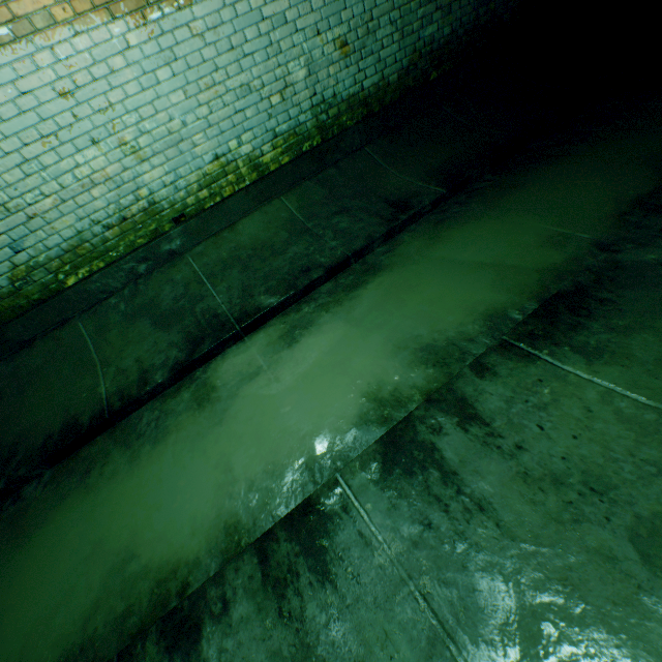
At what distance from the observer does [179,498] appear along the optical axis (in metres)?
2.09

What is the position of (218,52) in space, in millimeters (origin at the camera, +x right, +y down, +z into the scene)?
(-1057, -2625, 3117)

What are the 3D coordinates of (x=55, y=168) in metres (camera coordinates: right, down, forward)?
(-2.43, -1.44, 2.92)

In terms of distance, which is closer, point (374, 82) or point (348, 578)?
point (348, 578)

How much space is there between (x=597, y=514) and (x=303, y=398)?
1.62m

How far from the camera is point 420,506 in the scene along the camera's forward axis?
4.86ft

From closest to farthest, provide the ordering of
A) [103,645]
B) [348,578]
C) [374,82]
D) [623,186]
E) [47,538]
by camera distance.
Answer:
1. [348,578]
2. [103,645]
3. [47,538]
4. [623,186]
5. [374,82]

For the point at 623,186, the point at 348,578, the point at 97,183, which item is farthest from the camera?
the point at 97,183

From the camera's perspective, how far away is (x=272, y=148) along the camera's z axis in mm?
3764

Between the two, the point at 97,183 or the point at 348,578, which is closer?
the point at 348,578

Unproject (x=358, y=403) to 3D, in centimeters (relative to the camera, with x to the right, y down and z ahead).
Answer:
(18, 47, 214)

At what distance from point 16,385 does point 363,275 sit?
344 centimetres

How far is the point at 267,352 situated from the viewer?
278 cm

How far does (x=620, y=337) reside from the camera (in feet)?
5.61

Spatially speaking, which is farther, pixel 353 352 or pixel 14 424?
pixel 14 424

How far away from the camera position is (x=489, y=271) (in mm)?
2584

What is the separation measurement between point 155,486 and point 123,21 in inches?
143

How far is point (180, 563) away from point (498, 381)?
199cm

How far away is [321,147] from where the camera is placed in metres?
3.94

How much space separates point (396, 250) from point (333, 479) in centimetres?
222

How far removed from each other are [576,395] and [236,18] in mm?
4083

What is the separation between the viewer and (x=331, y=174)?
3.97 meters

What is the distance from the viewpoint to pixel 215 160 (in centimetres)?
353
